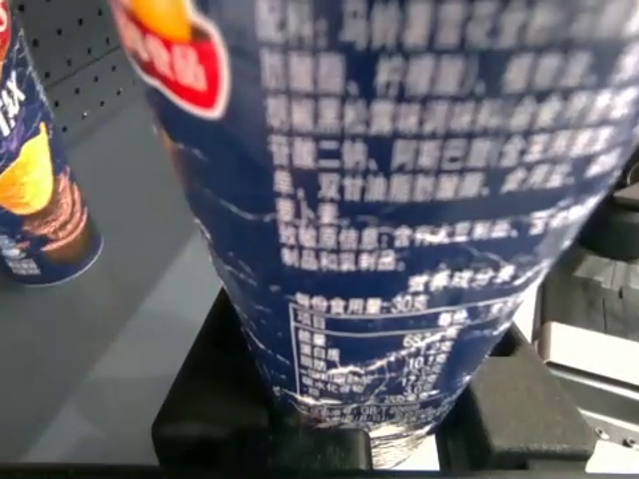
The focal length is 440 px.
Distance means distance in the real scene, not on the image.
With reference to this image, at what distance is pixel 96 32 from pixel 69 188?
19.6cm

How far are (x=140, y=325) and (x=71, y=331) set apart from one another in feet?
0.13

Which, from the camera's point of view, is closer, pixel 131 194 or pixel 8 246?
pixel 8 246

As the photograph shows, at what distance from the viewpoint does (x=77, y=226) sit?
26.5 centimetres

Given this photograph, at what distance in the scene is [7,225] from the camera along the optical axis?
0.23 metres

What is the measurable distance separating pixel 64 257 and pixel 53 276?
18mm

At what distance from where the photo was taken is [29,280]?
0.28m

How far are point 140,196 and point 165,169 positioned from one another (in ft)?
0.13

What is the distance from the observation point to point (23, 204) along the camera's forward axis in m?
0.23

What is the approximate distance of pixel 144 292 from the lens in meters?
0.29

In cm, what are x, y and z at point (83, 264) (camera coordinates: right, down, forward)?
(-15.8, 1.6, 28.6)

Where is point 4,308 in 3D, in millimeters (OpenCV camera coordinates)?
(-197, 43, 266)

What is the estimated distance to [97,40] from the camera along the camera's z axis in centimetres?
37.5

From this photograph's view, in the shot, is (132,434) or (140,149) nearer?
(132,434)

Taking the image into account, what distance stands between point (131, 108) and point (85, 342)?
27.2 centimetres

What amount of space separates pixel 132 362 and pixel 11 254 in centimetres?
9.6

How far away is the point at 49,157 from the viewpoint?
230mm

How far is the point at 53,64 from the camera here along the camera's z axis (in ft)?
1.11

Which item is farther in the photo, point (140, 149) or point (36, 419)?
point (140, 149)

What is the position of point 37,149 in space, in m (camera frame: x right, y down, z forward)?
(-0.145, -0.046, 0.221)

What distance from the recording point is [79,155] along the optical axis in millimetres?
379
